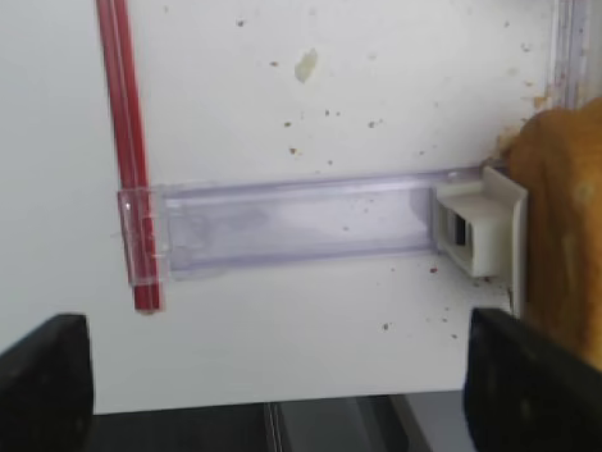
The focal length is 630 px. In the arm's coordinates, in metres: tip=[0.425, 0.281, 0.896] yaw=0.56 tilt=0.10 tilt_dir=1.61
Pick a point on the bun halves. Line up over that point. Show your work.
Bun halves: at (594, 234)
Going straight down, the gripper lands at: (257, 189)
Error right in the image ~ 0.085 m
Error up in the image ~ 0.008 m, ignoring height (the point only appears below the landing spot because of the viewpoint)
Image right, in the arm's axes = (cos(yaw), sin(yaw)) = (cos(0.56), sin(0.56)) = (0.847, 0.531)
Image up, in the arm's axes = (-sin(yaw), cos(yaw)) = (-0.531, 0.847)
Move = error right * image right + error up * image up = 0.085 * (0.847, 0.531) + 0.008 * (-0.531, 0.847) = (0.068, 0.052) m
New position = tip + move = (0.425, 0.281) + (0.068, 0.052) = (0.493, 0.333) m
Length of the move = sqrt(0.068**2 + 0.052**2) = 0.086 m
Lined up already (within 0.02 m)? 0.086 >= 0.02, so no
